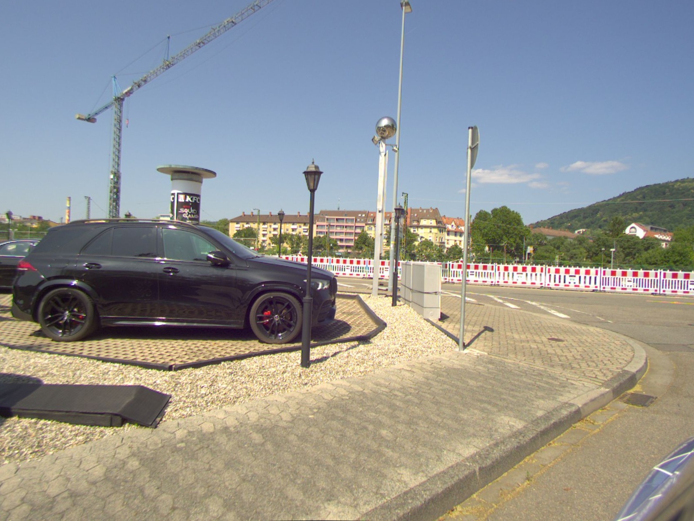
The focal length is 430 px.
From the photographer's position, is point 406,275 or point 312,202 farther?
point 406,275

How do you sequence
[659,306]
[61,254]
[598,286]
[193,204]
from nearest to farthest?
[61,254] < [659,306] < [193,204] < [598,286]

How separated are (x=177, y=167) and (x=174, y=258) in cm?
1129

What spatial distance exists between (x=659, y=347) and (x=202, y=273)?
7.99 m

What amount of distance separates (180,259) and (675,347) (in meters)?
8.73

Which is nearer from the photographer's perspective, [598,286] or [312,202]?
[312,202]

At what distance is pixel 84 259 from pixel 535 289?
1802 cm

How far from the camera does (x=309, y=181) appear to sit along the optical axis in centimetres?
489

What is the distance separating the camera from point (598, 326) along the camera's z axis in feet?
34.6

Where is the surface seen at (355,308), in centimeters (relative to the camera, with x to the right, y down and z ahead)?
(18, 104, 980)

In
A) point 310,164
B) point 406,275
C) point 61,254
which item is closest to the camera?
point 310,164

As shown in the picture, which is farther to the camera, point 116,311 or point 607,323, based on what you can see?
point 607,323

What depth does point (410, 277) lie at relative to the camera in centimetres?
1003

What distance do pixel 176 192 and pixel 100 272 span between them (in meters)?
12.1

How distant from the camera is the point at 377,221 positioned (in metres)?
11.1

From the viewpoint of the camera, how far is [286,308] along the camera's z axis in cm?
630

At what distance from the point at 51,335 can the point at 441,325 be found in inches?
247

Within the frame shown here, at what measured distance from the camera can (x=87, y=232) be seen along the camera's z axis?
20.1ft

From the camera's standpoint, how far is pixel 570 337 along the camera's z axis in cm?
806

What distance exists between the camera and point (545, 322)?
33.1 ft

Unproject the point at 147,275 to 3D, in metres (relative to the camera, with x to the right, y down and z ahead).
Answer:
(-2.86, 0.21, 6.02)

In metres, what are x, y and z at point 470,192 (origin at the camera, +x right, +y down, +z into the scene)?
(1.79, -0.95, 6.37)

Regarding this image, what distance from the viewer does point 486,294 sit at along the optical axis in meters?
16.9
